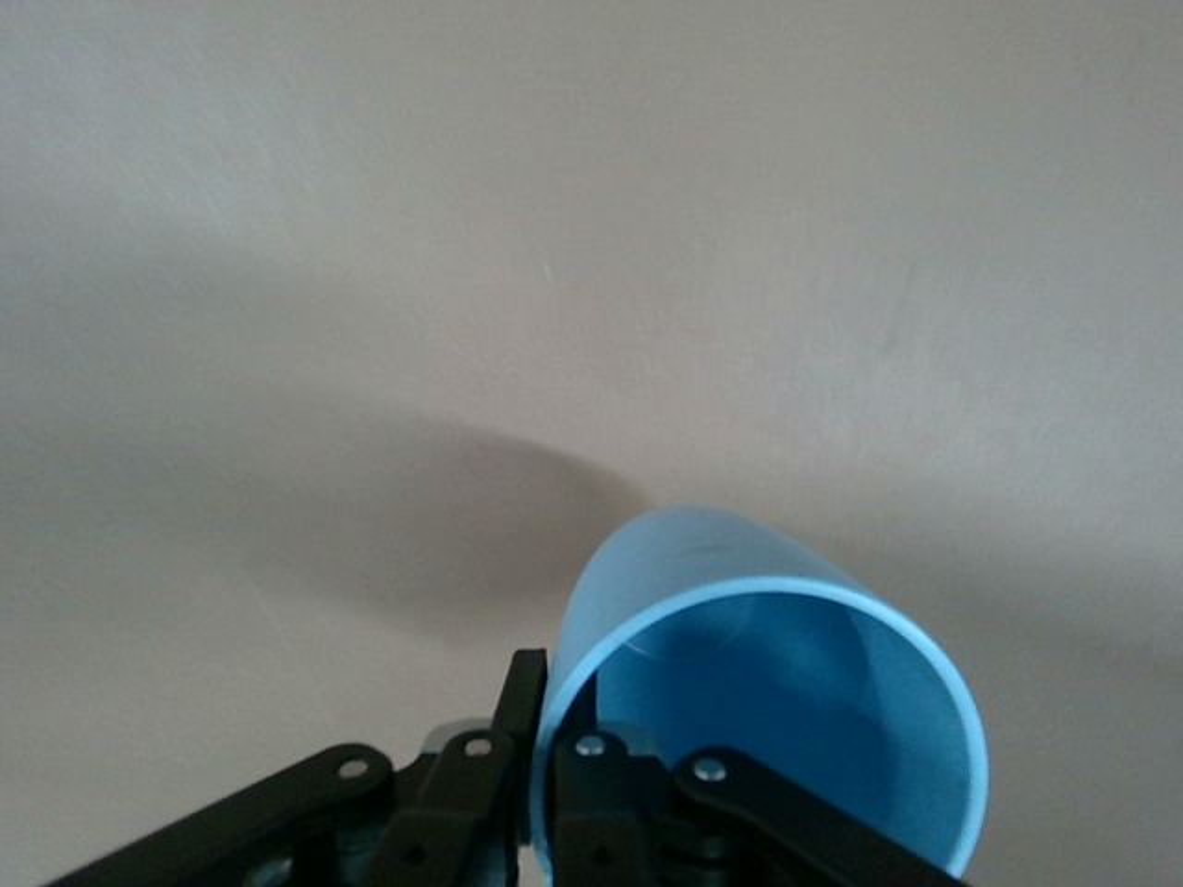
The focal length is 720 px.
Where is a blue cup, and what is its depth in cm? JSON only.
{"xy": [716, 632], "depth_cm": 22.2}
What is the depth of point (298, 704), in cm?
26.6
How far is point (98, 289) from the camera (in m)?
0.24
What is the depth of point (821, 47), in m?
0.24
